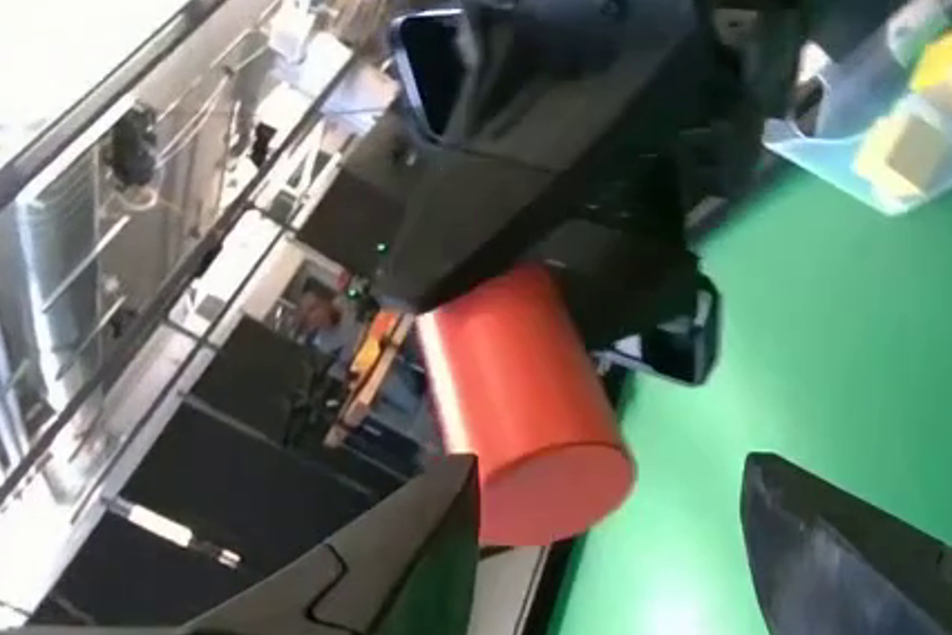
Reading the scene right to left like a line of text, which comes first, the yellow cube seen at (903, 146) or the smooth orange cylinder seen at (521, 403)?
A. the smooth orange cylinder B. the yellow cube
B.

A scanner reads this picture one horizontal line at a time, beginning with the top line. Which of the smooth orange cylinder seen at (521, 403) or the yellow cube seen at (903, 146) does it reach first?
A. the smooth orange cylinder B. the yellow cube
B.

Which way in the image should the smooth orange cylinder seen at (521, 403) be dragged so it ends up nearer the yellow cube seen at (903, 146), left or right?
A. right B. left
A.

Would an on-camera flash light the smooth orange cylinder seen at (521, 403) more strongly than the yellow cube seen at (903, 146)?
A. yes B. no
A.

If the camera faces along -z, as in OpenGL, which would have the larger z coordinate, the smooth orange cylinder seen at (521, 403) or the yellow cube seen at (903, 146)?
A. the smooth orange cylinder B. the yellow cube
A.

